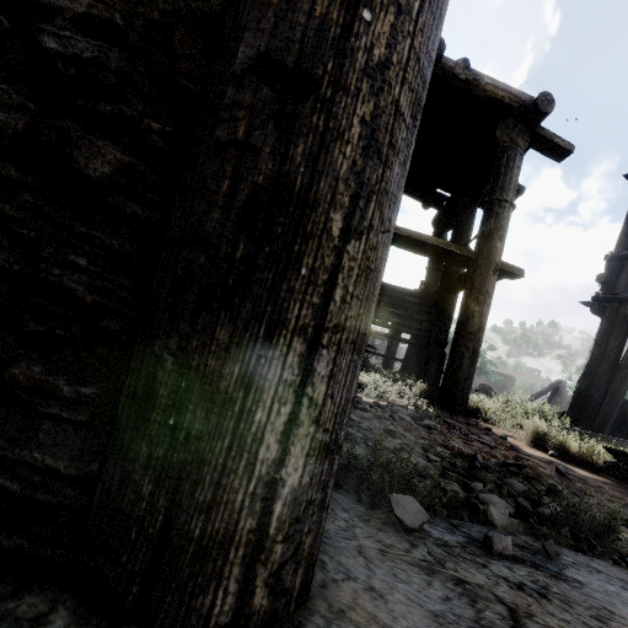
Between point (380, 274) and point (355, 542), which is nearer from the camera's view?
point (380, 274)

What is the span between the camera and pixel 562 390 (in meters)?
25.8

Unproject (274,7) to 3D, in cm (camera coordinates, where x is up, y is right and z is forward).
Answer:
(64, -8, 88)

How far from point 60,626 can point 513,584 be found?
1379 millimetres

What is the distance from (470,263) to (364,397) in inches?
138

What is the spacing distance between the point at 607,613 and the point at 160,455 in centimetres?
157

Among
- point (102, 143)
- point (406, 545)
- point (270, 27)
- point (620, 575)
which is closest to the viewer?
point (270, 27)

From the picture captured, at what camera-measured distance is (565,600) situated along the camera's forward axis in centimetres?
127

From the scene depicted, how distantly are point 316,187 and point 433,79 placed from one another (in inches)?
278

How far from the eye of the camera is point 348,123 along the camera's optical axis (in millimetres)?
832

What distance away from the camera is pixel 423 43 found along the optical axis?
966 mm

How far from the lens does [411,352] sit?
1054 centimetres

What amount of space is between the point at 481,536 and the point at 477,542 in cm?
12

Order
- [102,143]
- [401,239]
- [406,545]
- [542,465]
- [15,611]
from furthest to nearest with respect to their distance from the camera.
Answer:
[401,239] > [542,465] > [406,545] > [102,143] > [15,611]

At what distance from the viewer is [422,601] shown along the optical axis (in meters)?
1.03

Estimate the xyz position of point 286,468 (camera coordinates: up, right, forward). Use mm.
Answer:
(-309, -53, 761)

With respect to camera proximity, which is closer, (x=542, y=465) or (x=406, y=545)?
(x=406, y=545)

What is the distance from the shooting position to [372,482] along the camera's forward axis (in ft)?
6.06

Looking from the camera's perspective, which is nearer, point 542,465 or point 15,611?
point 15,611

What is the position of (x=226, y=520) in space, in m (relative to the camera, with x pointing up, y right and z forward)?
(-0.38, -0.16, 0.71)

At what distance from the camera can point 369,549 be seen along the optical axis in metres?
1.33

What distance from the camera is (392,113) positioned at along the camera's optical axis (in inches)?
35.2

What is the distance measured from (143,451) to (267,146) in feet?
2.11
